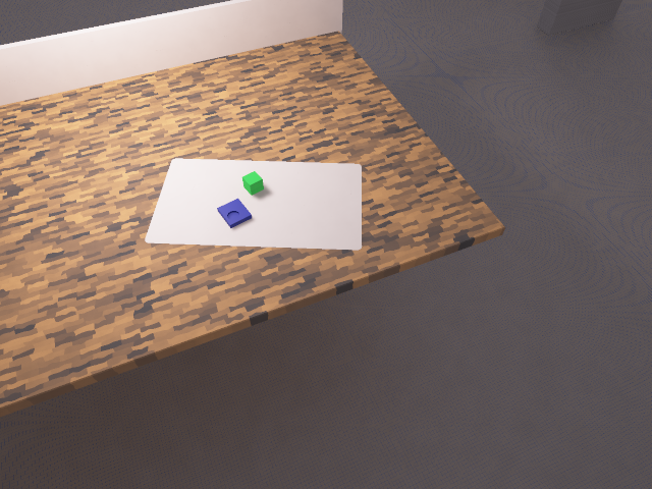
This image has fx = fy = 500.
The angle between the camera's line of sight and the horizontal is 52 degrees.
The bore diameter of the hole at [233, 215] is 1in.
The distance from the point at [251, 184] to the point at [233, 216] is 3in.
